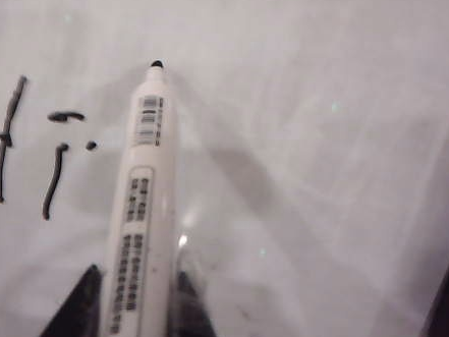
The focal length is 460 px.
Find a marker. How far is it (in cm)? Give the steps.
Location: (139, 210)
Edges: (113, 205), (174, 213)
Span in the image = √((174 - 113)² + (213 - 205)²) = 62 px
Real span ≈ 1.5 cm
Distance from the camera = focal length · real span / span in the image = 460 · 1.5 / 62 = 11.1 cm
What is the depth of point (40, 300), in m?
0.240
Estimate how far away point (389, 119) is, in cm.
18.2
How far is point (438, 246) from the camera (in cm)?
19.4
